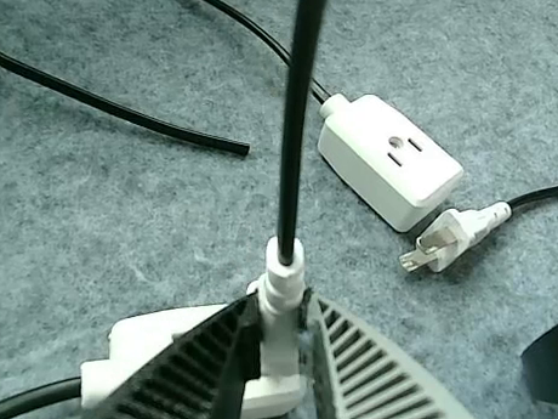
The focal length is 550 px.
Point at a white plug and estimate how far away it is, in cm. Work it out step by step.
Position in the image: (394, 166)
Edge pixels: (327, 100), (436, 206)
Apparent size = sqrt((436 - 327)**2 + (206 - 100)**2) = 152 px
Actual size ~ 5.7 cm
Depth = focal length * actual size / apparent size = 550 * 5.7 / 152 = 20.6 cm
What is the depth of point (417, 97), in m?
0.245
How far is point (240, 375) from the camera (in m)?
0.114
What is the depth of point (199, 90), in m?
0.217
